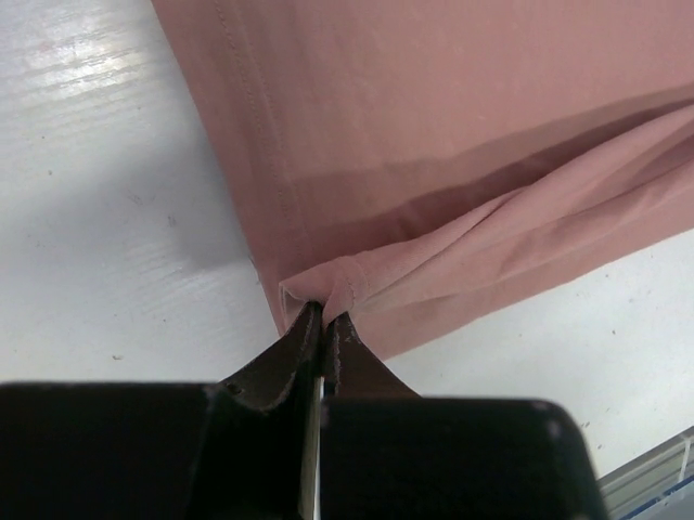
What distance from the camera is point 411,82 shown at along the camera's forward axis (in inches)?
6.71

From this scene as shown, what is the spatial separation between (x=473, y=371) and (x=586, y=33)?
182mm

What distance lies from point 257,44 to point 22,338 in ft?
0.47

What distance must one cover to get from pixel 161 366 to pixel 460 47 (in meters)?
0.19

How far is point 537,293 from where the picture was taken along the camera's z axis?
24.3cm

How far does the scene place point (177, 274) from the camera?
173mm

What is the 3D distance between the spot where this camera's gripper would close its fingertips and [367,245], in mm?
55

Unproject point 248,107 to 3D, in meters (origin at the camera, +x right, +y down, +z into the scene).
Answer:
(-0.036, -0.057, 0.156)

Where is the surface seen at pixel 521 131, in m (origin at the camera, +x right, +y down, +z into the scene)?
(0.082, -0.061, 0.196)

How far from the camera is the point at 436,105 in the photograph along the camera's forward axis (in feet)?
0.58

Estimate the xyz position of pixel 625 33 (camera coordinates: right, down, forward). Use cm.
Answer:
(12.7, -10.5, 19.1)

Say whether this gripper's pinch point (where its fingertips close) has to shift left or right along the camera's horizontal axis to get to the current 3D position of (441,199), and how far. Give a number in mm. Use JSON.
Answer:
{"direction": "right", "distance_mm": 51}

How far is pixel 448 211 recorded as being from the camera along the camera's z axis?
20.2 cm

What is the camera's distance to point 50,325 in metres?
0.17

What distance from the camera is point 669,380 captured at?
332 millimetres

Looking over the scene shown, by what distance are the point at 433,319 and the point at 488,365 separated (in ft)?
0.20

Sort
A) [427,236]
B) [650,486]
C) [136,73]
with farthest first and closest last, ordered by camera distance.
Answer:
[650,486] > [427,236] > [136,73]

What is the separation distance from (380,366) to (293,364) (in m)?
0.02

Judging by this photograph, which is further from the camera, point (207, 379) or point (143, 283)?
point (207, 379)

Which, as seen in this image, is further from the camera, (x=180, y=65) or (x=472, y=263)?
(x=472, y=263)

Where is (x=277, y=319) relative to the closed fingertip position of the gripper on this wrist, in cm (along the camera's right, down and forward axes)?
(-2.6, 0.8, 4.6)

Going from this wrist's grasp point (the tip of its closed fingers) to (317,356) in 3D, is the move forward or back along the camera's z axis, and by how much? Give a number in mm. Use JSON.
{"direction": "back", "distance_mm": 53}

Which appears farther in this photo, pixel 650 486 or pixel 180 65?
pixel 650 486

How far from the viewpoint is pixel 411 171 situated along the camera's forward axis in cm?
18.8

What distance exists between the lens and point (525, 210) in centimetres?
20.2

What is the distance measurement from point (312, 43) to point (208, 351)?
135 mm

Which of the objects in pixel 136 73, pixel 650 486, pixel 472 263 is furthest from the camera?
pixel 650 486
